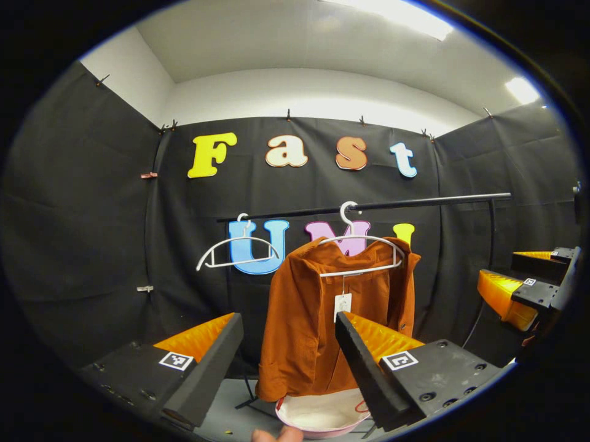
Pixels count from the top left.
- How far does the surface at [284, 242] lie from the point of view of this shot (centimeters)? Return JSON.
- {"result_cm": 100.3}
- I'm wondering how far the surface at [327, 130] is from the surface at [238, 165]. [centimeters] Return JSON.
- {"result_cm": 61.0}
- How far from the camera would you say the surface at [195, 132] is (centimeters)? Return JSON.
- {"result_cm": 103.3}
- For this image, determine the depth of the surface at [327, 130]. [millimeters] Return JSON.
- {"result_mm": 1112}
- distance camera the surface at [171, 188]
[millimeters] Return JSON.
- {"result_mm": 983}
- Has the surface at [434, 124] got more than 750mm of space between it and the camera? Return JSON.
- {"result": true}
